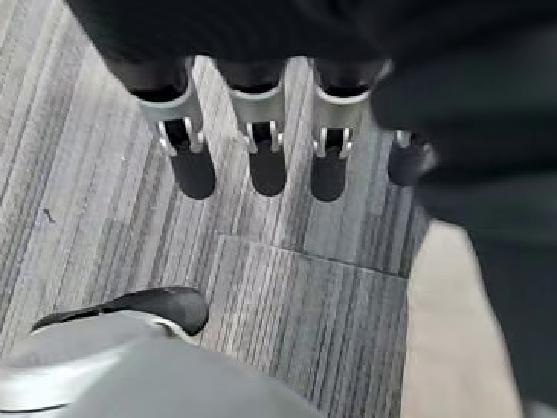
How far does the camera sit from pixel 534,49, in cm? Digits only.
4.9
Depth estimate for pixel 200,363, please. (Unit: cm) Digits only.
21.6
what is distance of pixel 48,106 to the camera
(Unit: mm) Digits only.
527
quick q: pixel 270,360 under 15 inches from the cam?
Nope
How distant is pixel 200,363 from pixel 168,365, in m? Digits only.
0.015
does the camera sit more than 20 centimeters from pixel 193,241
Yep
